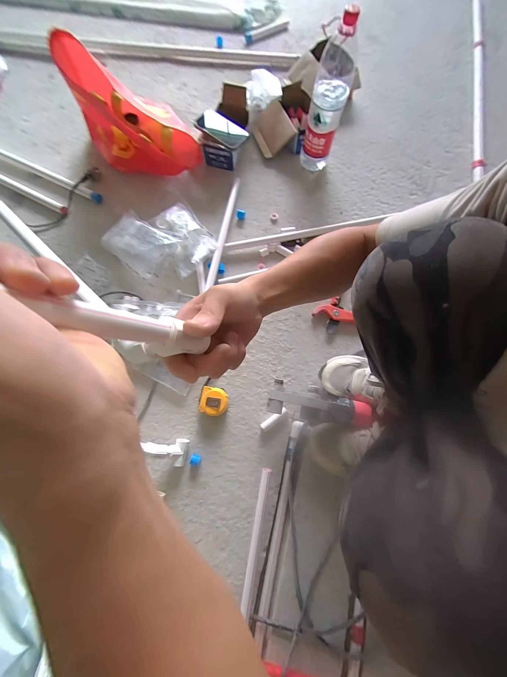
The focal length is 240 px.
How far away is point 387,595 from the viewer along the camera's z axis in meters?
0.137

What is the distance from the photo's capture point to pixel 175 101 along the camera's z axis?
909 mm

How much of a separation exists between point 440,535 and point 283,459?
47.2 cm

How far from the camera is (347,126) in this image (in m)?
0.836

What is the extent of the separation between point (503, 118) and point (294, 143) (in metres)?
0.816

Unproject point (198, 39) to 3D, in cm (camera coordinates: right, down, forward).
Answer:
(-23.1, -125.4, 102.1)

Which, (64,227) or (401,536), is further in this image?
(64,227)

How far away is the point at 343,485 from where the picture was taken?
553 millimetres

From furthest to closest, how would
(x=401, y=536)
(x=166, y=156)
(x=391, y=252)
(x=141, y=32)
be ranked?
(x=141, y=32) → (x=166, y=156) → (x=391, y=252) → (x=401, y=536)

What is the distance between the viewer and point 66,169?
813 millimetres

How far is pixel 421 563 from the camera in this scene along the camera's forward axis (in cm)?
13.1

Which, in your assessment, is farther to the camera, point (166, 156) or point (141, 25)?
point (141, 25)

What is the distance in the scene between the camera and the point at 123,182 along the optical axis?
772mm

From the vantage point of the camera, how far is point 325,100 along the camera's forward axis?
62.0cm

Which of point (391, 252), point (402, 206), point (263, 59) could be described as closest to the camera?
point (391, 252)

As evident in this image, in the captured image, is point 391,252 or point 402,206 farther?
point 402,206

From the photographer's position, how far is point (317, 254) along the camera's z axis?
345 millimetres

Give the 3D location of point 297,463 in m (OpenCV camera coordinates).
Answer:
(0.102, 0.291, 0.569)

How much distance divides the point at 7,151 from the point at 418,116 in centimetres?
141.4

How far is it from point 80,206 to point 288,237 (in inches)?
25.67

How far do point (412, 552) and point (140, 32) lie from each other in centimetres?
177.1

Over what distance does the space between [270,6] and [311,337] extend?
1.461 metres

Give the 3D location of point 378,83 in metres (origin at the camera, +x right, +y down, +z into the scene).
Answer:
(0.481, -0.979, 0.934)
